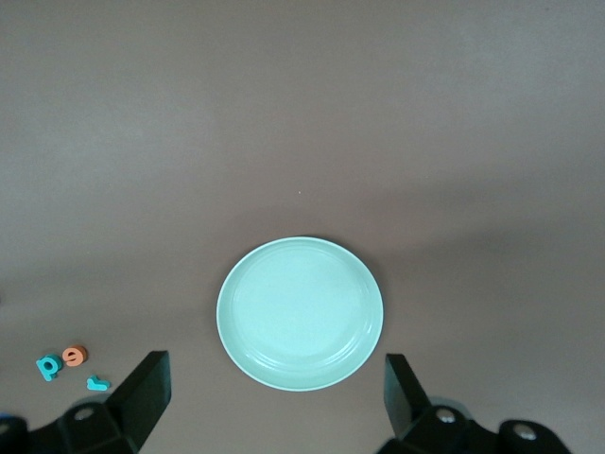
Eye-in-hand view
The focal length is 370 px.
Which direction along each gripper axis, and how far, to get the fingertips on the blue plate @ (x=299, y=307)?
Right by 6 mm, down by 72 mm and forward by 283 mm

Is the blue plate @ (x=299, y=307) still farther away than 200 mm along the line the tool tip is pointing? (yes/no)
Yes

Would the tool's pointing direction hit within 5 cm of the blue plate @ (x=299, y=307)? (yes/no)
No

